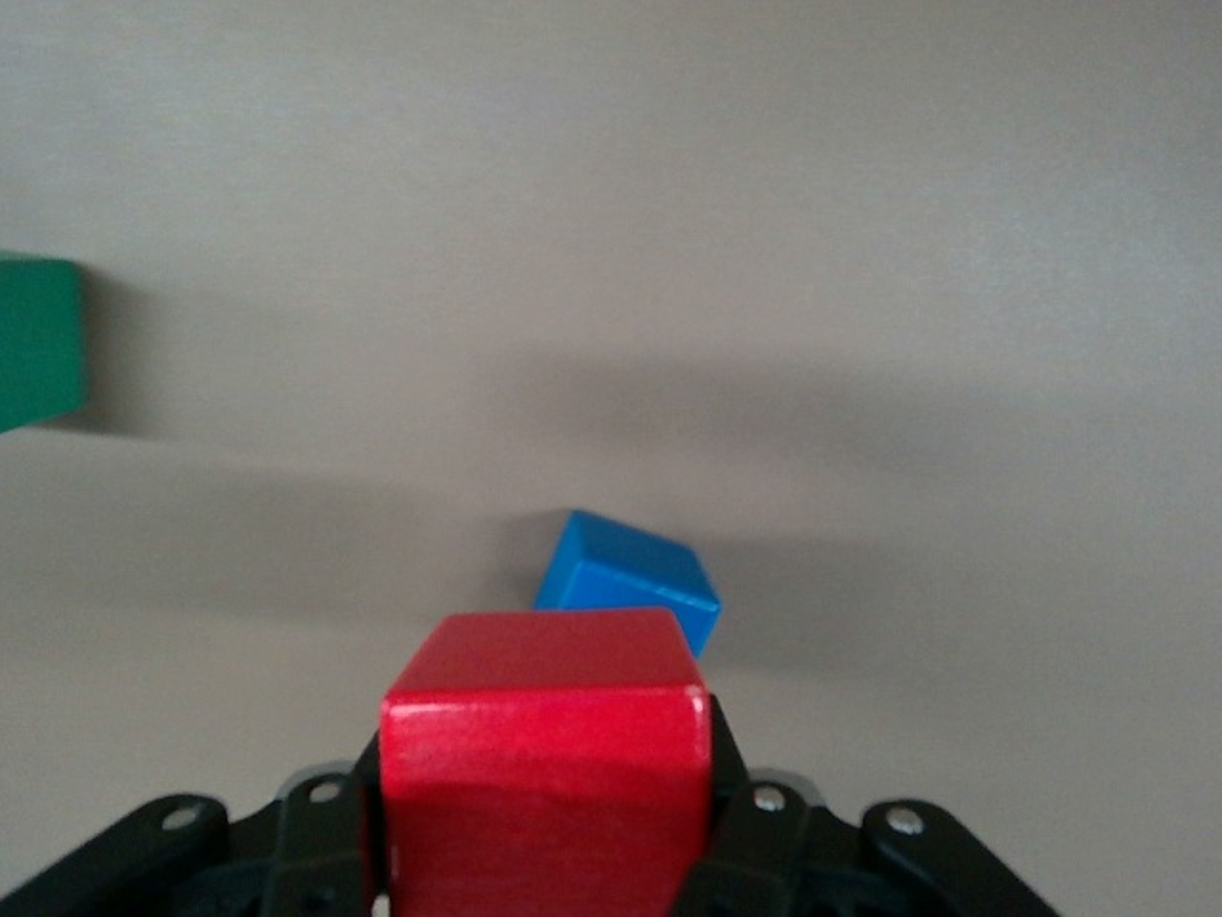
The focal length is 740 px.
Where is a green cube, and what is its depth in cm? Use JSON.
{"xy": [41, 287], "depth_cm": 22.3}
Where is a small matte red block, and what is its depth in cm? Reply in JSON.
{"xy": [548, 736], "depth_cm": 11.4}
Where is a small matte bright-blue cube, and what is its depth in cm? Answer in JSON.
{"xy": [608, 564], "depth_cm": 23.5}
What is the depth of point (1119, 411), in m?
0.282
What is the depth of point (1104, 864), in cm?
34.5
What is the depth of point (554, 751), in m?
0.115
